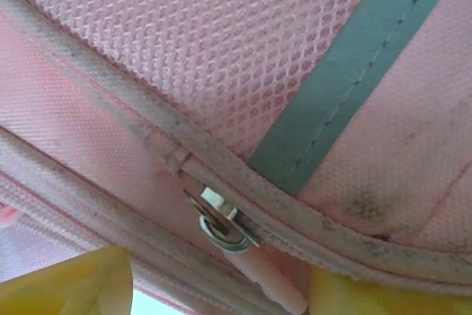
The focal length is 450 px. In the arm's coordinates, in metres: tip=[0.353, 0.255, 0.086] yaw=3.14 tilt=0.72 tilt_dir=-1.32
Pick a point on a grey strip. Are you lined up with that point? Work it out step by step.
Grey strip: at (389, 20)
Spot straight below the gripper: (217, 268)
Error right in the image ~ 0.035 m
Error up in the image ~ 0.041 m
Image right, in the arm's axes = (cos(yaw), sin(yaw)) = (cos(3.14), sin(3.14)) = (-1.000, 0.002)
Image up, in the arm's axes = (-sin(yaw), cos(yaw)) = (-0.002, -1.000)
Move = error right * image right + error up * image up = 0.035 * (-1.000, 0.002) + 0.041 * (-0.002, -1.000) = (-0.035, -0.041) m
New position = tip + move = (0.353, 0.255) + (-0.035, -0.041) = (0.318, 0.214) m
Length of the move = sqrt((-0.035)**2 + (-0.041)**2) = 0.054 m
Lined up (within 0.02 m)? 0.054 >= 0.02, so no
